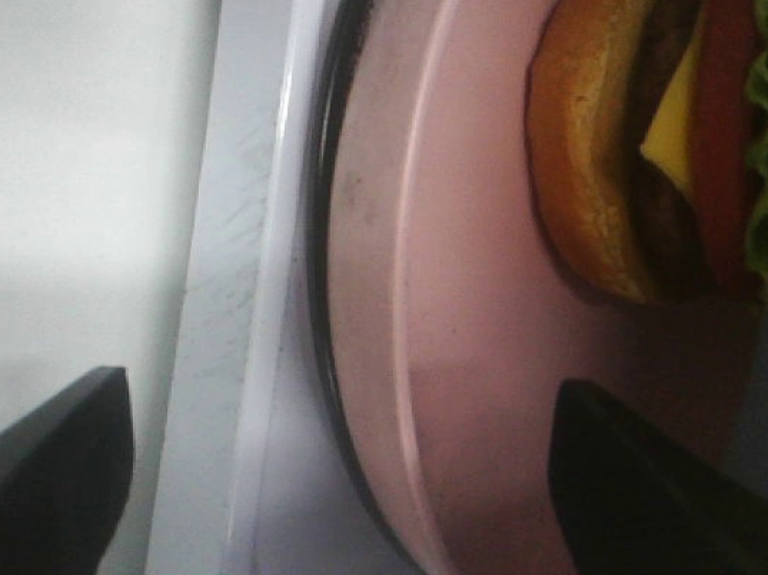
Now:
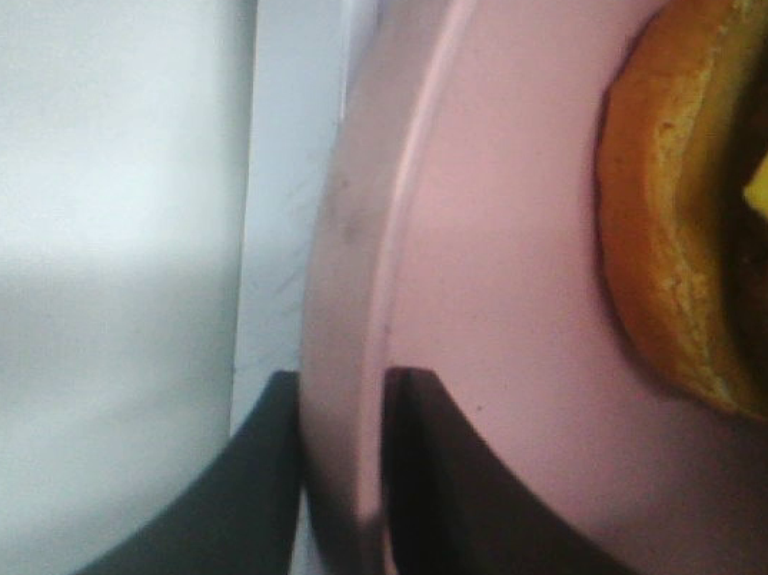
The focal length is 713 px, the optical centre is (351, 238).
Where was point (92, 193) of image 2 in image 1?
[95, 153]
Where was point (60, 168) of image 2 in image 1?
[70, 128]
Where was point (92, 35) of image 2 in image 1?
[105, 18]
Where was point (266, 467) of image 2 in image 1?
on the gripper
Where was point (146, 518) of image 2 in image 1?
on the gripper
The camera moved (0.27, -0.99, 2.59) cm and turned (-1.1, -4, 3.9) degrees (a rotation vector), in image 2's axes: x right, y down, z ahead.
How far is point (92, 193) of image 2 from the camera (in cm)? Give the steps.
Match in image 1: (95, 153)
Lens distortion: small
Without the rotation = (95, 153) rotated by (1.1, 4, -3.9) degrees = (144, 157)
Disparity in x = 144 - 92 = 52 px
Pixels from centre = 144 - 351 = -207 px
Depth = (focal length * move right - pixels from centre * move ahead) / disparity = (713 * 0.27 - (-207) * 2.59) / 52 = (192.51 - (-536.13)) / 52 = 728.64 / 52 = 14.0 cm
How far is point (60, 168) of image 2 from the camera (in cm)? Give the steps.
Match in image 1: (70, 128)
Lens distortion: small
Without the rotation = (70, 128) rotated by (1.1, 4, -3.9) degrees = (118, 134)
Disparity in x = 118 - 60 = 58 px
Pixels from centre = 118 - 351 = -233 px
Depth = (focal length * move right - pixels from centre * move ahead) / disparity = (713 * 0.27 - (-233) * 2.59) / 58 = (192.51 - (-603.47)) / 58 = 795.98 / 58 = 13.7 cm
